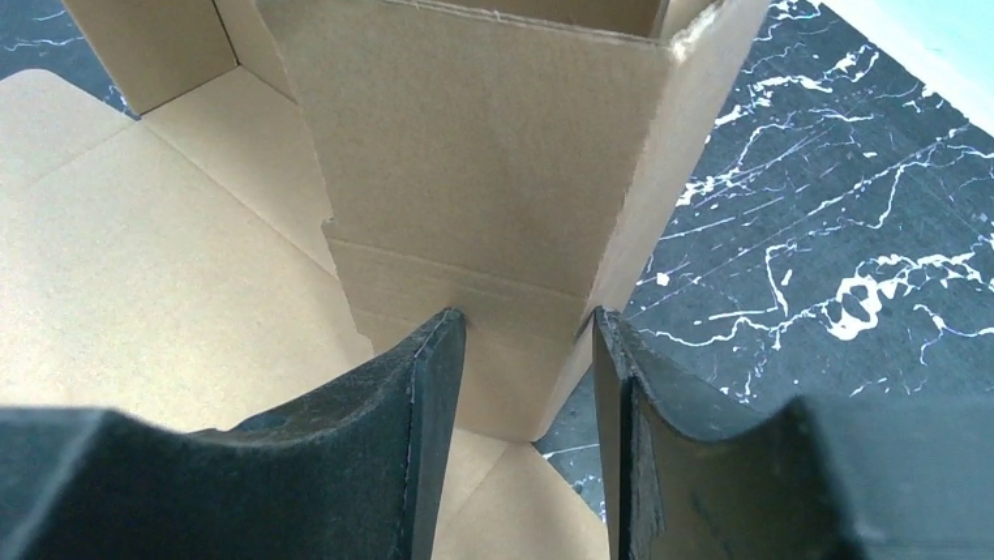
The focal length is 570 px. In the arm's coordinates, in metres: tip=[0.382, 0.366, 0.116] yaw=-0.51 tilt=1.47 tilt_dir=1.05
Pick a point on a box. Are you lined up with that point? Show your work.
Box: pixel (481, 149)
Where the gripper would land, going straight down: (524, 319)
Gap right in the picture ≈ -0.011 m
Gap up in the picture ≈ 0.004 m
Picture right, in the arm's axes = (cos(yaw), sin(yaw)) = (cos(-0.51), sin(-0.51)) = (0.873, -0.488)
Picture up, in the arm's axes = (-sin(yaw), cos(yaw)) = (0.488, 0.873)
Move = gap right · picture right + gap up · picture up = -0.011 · (0.873, -0.488) + 0.004 · (0.488, 0.873) = (-0.008, 0.009) m
New position = tip + move = (0.382, 0.366) + (-0.008, 0.009) = (0.374, 0.375) m
Distance to move = √((-0.008)² + 0.009²) = 0.012 m
Lined up (within 0.02 m)? 0.012 < 0.02, so yes
